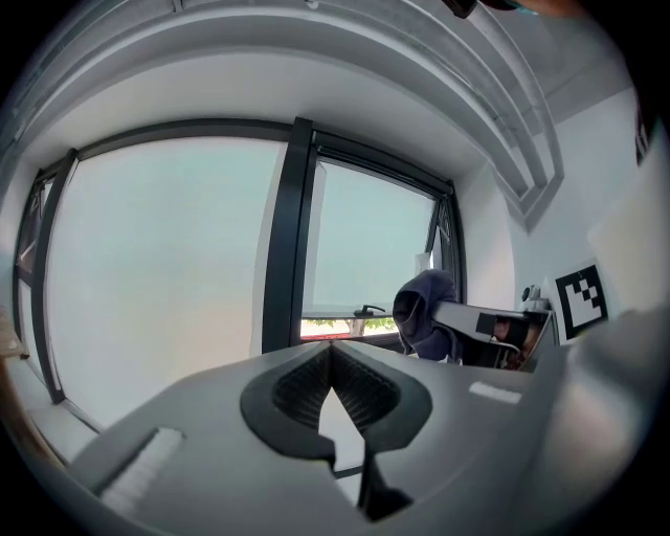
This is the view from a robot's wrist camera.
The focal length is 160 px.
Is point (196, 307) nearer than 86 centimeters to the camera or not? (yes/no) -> yes
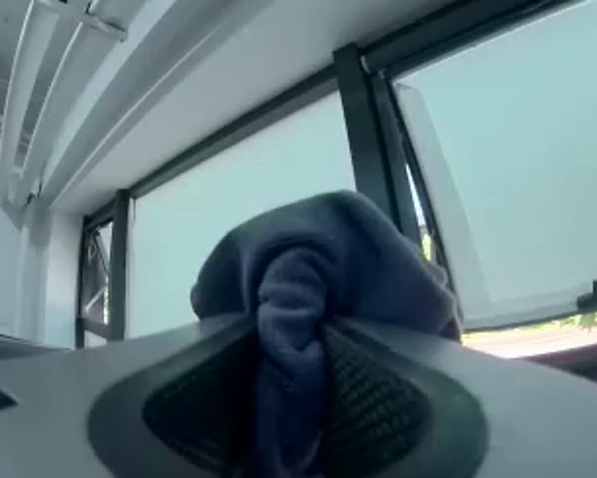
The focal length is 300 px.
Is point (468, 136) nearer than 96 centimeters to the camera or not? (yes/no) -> yes
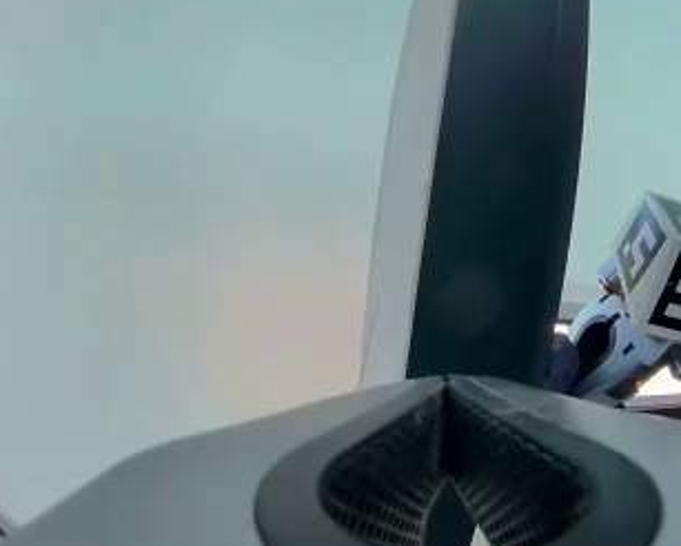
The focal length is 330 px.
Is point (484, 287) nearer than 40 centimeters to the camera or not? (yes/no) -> yes
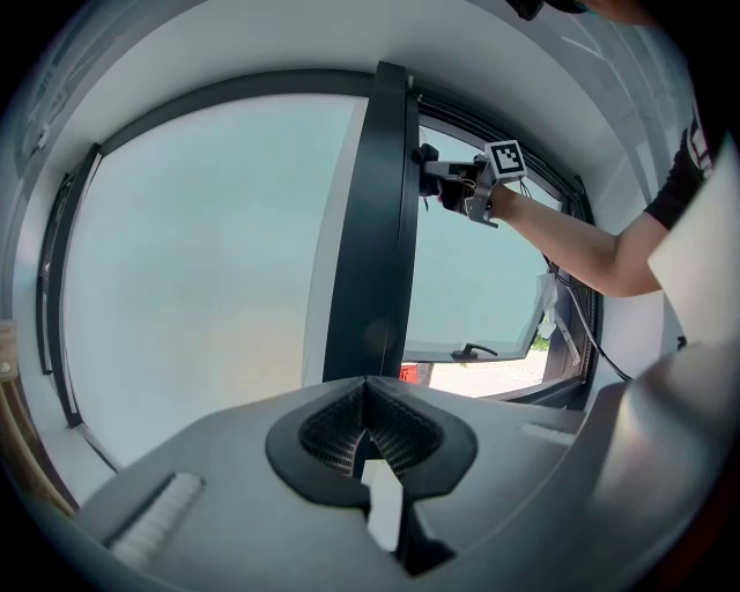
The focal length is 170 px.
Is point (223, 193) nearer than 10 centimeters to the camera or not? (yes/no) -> no
